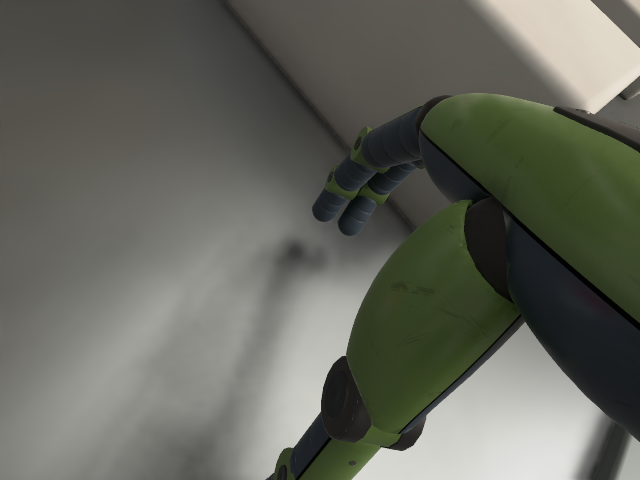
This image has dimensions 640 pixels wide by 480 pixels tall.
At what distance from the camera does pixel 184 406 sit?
17.2cm

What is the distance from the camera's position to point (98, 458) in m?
0.15

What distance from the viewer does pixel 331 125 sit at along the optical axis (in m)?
0.30

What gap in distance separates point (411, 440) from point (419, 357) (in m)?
0.03

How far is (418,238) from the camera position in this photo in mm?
86

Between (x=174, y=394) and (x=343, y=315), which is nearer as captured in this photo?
(x=174, y=394)

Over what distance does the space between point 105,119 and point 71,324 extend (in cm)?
11.6

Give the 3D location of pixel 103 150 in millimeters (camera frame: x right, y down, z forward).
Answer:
(-113, -47, 215)

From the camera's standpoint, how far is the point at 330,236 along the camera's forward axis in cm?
25.6

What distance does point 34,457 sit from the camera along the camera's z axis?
143 mm

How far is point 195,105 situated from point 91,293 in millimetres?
138

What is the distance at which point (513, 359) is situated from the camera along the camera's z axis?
0.28 meters

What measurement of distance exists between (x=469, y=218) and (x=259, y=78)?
0.853ft

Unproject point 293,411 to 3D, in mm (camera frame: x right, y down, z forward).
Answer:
(-12, 80, 191)

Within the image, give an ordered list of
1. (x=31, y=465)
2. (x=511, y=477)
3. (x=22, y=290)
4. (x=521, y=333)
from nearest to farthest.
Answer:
(x=31, y=465)
(x=22, y=290)
(x=511, y=477)
(x=521, y=333)

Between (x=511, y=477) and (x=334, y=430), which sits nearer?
(x=334, y=430)

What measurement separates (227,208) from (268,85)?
0.396 feet

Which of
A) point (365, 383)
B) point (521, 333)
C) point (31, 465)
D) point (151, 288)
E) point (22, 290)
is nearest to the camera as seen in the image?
point (365, 383)

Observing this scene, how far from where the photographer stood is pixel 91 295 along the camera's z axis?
0.18 metres

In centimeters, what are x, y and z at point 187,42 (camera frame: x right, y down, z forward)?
(-9.2, -13.8, 28.7)

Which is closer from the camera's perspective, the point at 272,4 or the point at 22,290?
the point at 22,290

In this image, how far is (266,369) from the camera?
196 mm

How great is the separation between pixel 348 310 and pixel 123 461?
0.13 m
